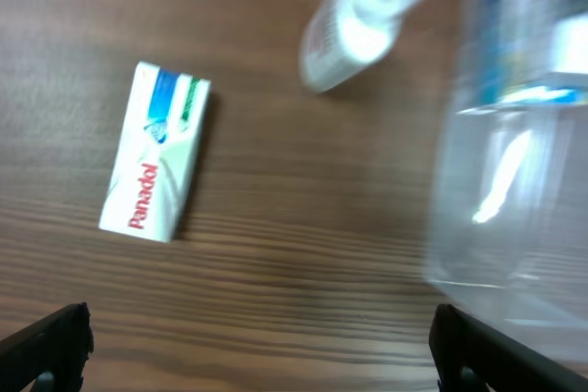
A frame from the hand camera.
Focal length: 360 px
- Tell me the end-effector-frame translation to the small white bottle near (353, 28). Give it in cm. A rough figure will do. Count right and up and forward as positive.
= (+5, +7, +14)
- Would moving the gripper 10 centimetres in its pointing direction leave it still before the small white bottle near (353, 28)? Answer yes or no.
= Yes
